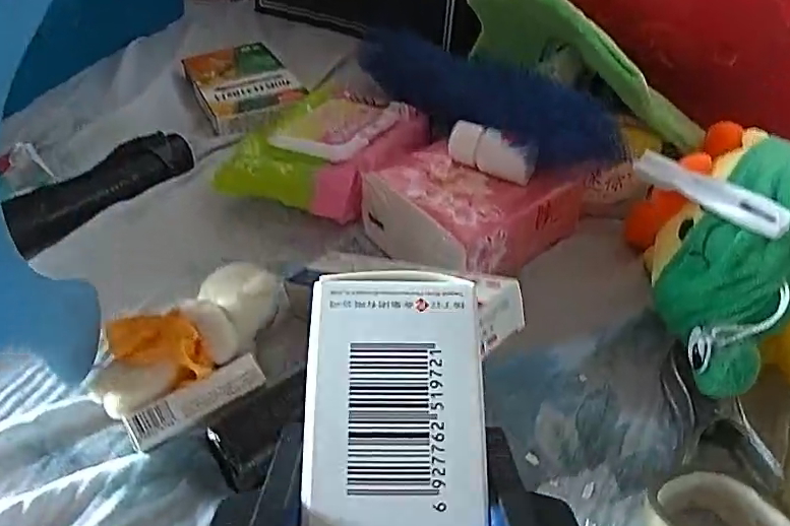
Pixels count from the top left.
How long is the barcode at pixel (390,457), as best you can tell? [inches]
1.0 inches

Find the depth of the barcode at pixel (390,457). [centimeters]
9.9 centimeters

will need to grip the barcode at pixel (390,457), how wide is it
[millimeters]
15 millimeters

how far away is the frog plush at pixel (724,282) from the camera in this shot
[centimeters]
26.7 centimeters

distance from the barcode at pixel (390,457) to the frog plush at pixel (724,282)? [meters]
0.233 meters

